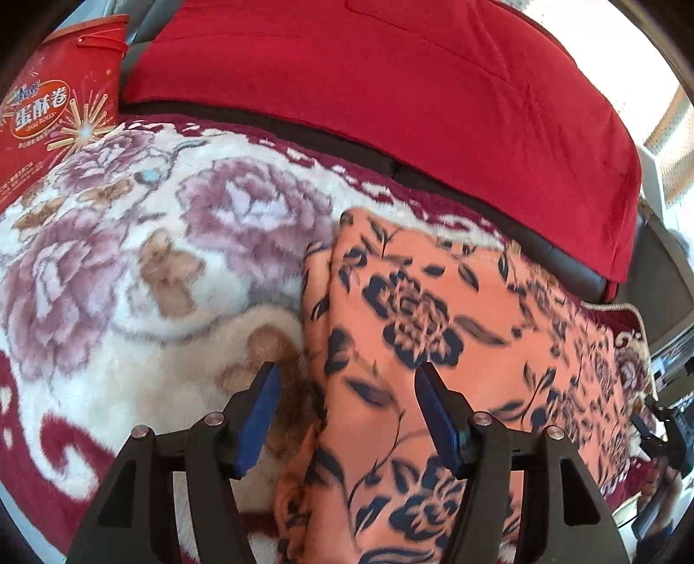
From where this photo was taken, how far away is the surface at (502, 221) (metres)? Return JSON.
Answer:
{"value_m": 0.388}
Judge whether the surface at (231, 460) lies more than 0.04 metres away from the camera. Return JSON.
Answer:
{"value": true}
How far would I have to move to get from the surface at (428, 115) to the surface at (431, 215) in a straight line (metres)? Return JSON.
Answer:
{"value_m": 0.174}
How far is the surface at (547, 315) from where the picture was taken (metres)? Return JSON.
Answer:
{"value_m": 0.204}
